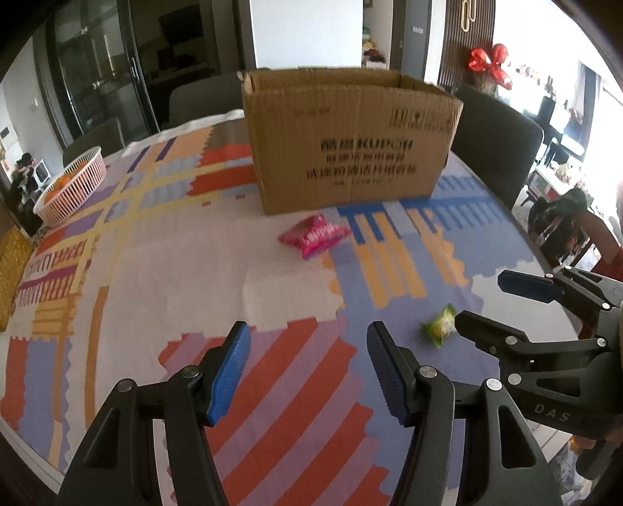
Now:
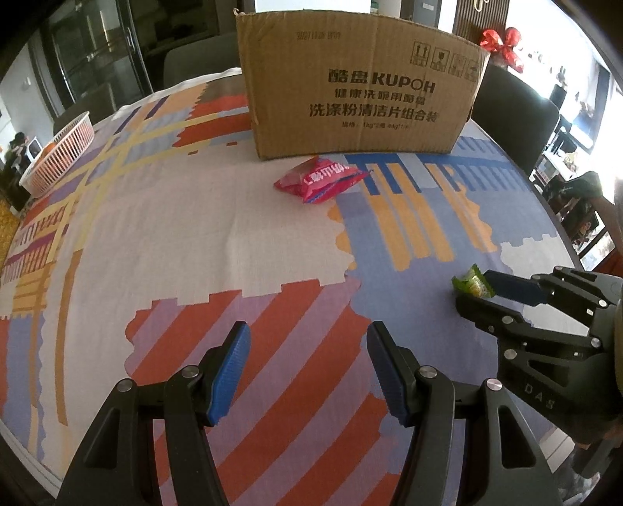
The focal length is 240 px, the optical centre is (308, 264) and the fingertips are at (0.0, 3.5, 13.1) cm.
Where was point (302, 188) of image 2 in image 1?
[301, 244]
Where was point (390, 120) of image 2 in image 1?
[374, 177]
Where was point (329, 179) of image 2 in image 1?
[322, 238]
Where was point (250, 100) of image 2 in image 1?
[255, 164]
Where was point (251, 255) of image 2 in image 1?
[262, 298]
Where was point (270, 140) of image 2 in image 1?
[274, 199]
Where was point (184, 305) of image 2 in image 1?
[209, 338]
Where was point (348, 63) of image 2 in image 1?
[336, 133]
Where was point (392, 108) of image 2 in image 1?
[376, 167]
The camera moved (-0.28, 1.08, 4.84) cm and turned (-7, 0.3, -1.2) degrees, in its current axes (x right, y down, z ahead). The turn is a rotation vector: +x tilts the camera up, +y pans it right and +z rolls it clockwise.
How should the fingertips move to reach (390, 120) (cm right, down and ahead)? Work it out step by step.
Match in image 1: (374, 177)
Lens distortion: too large to triangulate
Depth by eye ≈ 19.3 cm
Right of the camera ≈ 8.0 cm
Down from the camera ≈ -14.0 cm
Offset = (right, down, depth) - fingertips = (8.0, -14.0, 19.3) - (0.0, 3.5, 13.1) = (8.0, -17.5, 6.2) cm
Would closing now pinch that exact spot? no
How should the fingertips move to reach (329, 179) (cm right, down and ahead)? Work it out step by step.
Match in image 1: (322, 238)
Lens distortion: too large to triangulate
Depth by eye ≈ 16.0 cm
Right of the camera ≈ 1.4 cm
Down from the camera ≈ -6.0 cm
Offset = (right, down, depth) - fingertips = (1.4, -6.0, 16.0) - (0.0, 3.5, 13.1) = (1.4, -9.5, 2.9) cm
Would closing now pinch that exact spot? no
